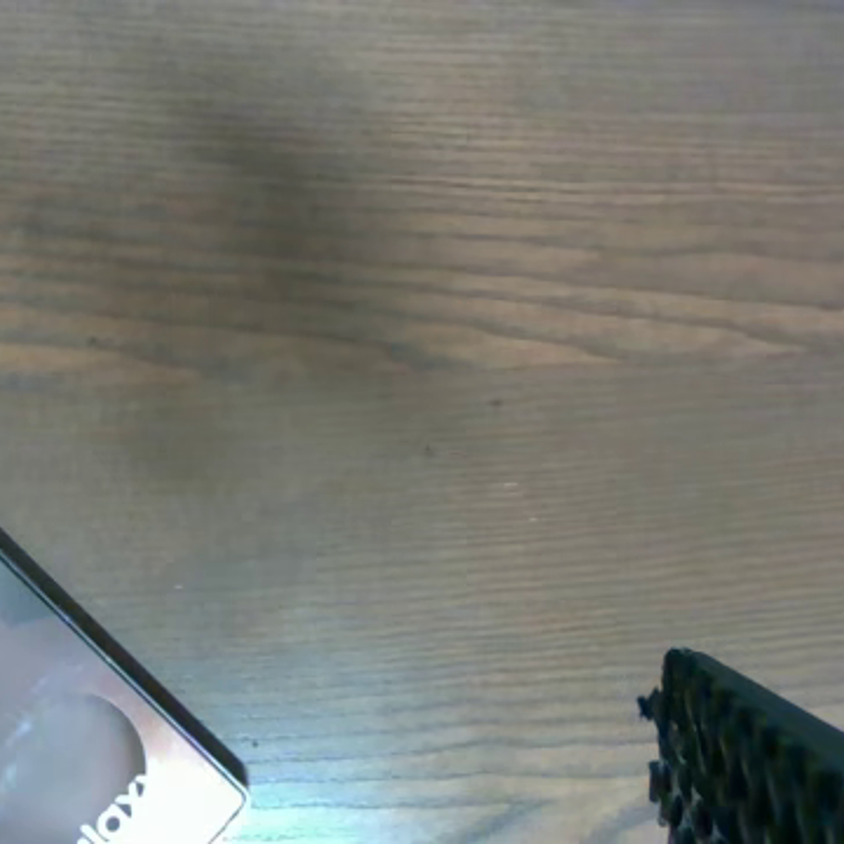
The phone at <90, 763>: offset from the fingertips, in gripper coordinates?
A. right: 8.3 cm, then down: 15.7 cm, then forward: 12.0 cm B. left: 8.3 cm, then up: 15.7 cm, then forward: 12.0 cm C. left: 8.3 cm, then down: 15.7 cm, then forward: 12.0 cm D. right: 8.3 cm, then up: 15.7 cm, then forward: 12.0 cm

C.

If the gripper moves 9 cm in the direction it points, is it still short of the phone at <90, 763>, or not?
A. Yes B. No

A.

